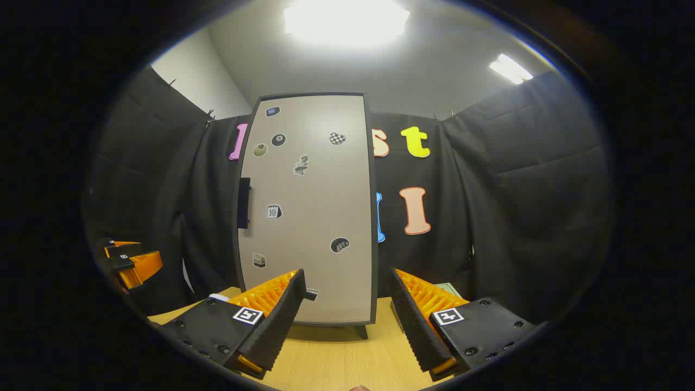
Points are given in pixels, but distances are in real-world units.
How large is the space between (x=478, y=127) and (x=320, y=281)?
1.137 meters

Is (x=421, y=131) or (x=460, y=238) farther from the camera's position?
(x=421, y=131)

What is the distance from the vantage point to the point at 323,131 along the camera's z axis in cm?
45.9

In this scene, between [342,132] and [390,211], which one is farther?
[390,211]

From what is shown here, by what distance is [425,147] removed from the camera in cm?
108.8

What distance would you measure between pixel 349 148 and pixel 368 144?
53 mm

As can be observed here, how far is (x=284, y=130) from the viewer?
1.488 ft

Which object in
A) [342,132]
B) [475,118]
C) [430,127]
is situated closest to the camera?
[342,132]

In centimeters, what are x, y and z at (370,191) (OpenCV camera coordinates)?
(5.2, -2.2, 42.6)

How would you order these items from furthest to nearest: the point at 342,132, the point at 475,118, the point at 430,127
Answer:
the point at 430,127 > the point at 475,118 > the point at 342,132

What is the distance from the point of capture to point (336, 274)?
38.0 centimetres

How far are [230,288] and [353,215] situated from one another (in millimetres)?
745

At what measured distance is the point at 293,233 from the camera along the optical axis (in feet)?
1.308

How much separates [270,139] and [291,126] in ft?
0.257

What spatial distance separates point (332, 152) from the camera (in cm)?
44.9

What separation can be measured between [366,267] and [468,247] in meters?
0.739

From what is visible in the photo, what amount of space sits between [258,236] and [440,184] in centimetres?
101.9

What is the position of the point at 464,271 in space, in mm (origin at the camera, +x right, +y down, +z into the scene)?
(658, 466, 745)

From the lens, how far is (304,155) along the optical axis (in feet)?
1.453

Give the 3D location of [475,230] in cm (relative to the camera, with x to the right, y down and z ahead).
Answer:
(67.7, 19.1, 73.4)

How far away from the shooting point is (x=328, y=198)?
1.387ft

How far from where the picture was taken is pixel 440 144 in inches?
38.89
